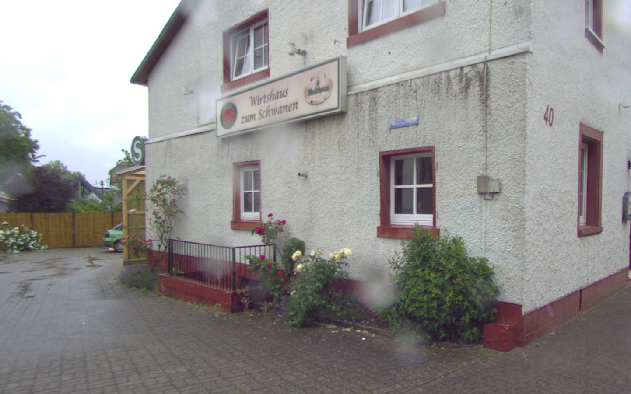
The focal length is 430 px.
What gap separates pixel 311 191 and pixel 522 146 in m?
3.43

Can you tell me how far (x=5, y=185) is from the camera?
2315 cm

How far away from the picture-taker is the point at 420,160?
610 centimetres

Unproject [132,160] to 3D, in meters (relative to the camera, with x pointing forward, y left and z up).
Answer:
(12.41, 5.15, 0.98)

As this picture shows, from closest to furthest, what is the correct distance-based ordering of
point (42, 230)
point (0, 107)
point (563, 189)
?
1. point (563, 189)
2. point (42, 230)
3. point (0, 107)

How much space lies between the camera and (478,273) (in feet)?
16.6

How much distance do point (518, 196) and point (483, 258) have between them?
2.65ft

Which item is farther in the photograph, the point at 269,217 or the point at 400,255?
the point at 269,217

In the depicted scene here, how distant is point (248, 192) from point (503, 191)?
216 inches

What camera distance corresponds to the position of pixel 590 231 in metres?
6.32

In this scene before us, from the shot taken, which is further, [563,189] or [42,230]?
[42,230]

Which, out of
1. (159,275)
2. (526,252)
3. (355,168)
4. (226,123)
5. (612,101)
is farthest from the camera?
(159,275)

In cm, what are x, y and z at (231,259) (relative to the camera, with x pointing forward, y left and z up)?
(896, 173, -123)

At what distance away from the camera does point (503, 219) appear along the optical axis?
4.98 m

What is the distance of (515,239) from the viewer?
4843 mm

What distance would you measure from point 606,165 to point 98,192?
41704mm

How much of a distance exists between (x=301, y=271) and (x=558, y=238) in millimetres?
3418

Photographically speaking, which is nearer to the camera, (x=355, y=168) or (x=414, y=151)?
(x=414, y=151)

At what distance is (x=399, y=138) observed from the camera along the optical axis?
19.6ft

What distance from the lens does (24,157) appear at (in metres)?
62.6

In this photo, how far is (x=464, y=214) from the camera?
5344 millimetres

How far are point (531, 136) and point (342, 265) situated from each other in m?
3.20

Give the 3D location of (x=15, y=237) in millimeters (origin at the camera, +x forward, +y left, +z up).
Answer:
(21767, 14876, -1952)
